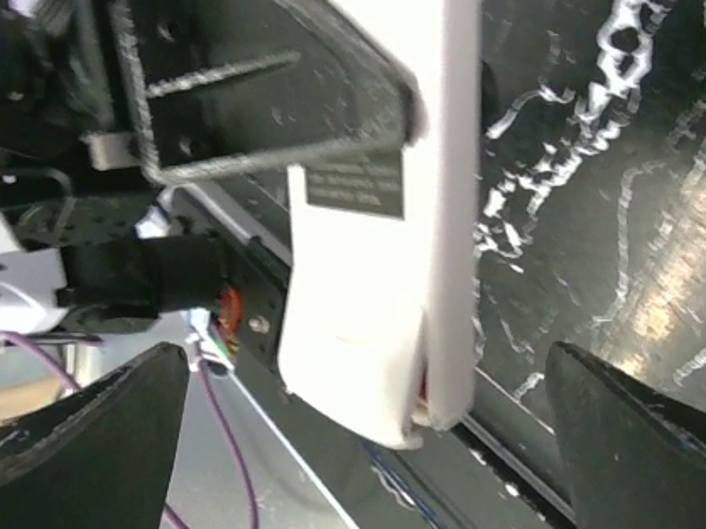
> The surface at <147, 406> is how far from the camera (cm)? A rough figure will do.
12
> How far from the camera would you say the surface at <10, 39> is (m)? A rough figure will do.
0.22
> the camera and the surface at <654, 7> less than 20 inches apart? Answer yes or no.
Yes
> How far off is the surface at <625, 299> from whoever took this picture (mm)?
290
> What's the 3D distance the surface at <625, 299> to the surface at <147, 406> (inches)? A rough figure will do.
9
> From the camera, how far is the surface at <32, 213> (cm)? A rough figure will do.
29
